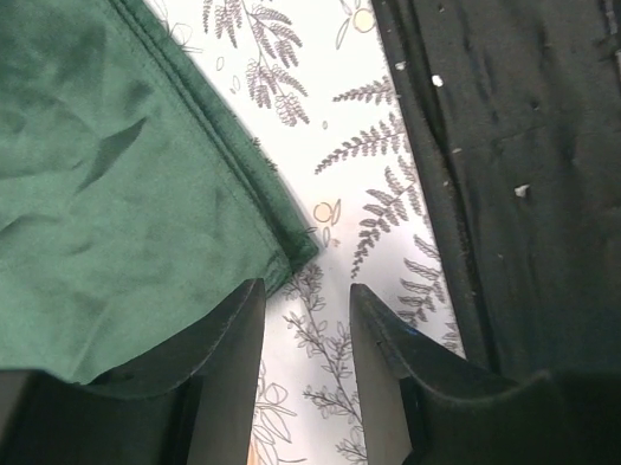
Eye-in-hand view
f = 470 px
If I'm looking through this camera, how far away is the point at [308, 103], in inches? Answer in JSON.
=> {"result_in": 7.0}
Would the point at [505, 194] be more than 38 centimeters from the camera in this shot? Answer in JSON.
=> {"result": false}
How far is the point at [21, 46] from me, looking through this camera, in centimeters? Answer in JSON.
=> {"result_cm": 19.8}
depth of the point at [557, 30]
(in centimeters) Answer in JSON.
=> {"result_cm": 16.0}
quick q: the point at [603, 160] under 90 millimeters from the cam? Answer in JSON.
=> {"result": false}
